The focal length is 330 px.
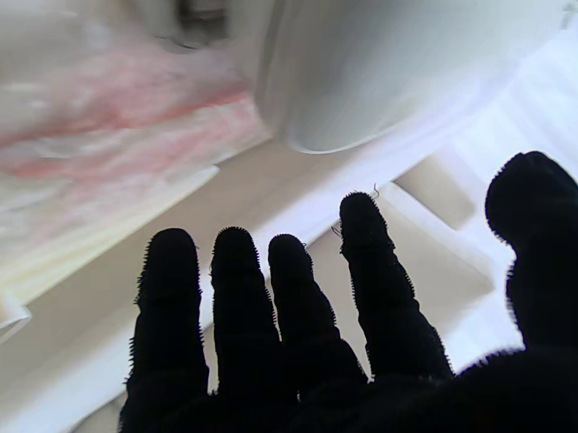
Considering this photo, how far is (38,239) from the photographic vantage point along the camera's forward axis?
36.0cm

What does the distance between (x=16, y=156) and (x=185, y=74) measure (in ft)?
0.40

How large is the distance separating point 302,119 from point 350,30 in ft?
0.18

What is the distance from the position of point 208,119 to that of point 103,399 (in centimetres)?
30.1

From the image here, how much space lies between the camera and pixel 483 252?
0.46m

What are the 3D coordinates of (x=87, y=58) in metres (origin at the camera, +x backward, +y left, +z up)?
(-0.190, 0.109, 0.086)

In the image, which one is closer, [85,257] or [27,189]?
[27,189]

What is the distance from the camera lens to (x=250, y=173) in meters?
0.45

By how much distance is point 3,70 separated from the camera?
0.17 metres

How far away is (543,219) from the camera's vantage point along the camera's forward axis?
58mm

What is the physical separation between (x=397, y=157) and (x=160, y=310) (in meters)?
0.45

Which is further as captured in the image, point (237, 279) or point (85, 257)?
point (85, 257)

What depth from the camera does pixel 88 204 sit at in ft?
1.15

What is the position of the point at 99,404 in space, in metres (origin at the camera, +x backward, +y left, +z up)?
(-0.355, 0.191, -0.192)

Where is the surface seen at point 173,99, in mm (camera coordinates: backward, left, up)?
(-263, 87, 90)

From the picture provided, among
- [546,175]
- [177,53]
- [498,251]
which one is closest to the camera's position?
[546,175]

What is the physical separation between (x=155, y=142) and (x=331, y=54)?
21.4cm

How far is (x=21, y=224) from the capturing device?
316mm

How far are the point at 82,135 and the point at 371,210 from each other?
0.735 ft

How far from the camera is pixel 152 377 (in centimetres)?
8.7

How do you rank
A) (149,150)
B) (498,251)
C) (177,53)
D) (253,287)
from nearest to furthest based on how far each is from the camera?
(253,287) < (177,53) < (149,150) < (498,251)

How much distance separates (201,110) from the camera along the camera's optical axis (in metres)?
0.30

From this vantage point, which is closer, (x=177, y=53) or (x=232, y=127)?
(x=177, y=53)
